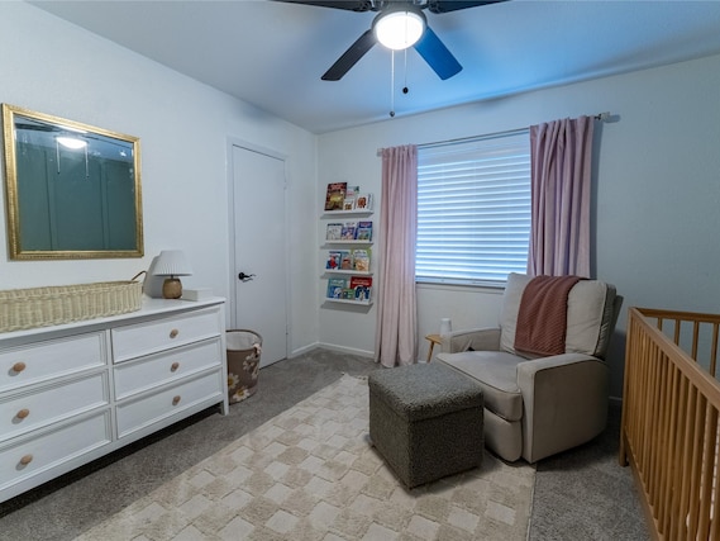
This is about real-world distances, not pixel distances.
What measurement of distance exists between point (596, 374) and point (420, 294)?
5.18 feet

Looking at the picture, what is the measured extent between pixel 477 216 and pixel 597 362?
1478mm

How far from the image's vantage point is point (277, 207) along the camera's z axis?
129 inches

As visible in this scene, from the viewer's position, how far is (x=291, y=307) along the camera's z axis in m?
3.47

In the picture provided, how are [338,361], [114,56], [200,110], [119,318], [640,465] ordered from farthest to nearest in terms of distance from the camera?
[338,361], [200,110], [114,56], [119,318], [640,465]

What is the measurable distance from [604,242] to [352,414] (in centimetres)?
218

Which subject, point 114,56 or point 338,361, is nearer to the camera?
point 114,56

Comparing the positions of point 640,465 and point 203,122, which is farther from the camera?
point 203,122

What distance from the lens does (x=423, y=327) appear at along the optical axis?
316cm

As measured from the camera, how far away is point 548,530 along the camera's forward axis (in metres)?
1.33

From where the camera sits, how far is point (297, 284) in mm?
3558

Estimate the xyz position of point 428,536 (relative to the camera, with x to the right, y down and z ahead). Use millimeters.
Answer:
(274, 1052, 1319)

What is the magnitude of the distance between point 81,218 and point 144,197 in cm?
38

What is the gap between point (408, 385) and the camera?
5.63 feet

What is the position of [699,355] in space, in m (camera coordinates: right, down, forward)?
(2.30, 0.57, 2.17)

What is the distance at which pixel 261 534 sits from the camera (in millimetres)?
1362

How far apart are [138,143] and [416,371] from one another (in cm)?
224

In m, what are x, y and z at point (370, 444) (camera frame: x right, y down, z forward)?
(0.06, 1.01, 1.95)

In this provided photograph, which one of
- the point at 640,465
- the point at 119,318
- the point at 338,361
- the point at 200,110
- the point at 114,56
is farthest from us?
the point at 338,361

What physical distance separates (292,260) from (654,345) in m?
2.89

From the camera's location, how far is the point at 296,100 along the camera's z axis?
281 centimetres

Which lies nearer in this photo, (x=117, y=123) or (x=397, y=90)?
(x=117, y=123)

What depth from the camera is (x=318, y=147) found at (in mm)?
3693
